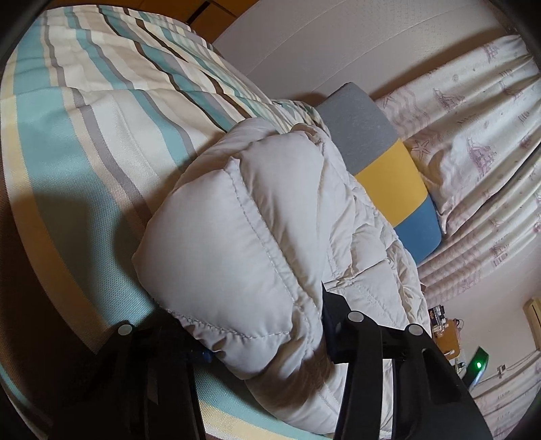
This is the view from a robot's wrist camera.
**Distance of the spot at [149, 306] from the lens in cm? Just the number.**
8.9

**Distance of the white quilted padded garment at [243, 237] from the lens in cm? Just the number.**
7.9

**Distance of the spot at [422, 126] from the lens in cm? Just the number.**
88.1

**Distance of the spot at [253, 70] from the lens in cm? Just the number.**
112.4

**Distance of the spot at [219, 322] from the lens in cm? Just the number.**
7.0

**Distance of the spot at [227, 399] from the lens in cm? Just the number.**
8.6

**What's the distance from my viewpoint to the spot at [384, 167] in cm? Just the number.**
91.6

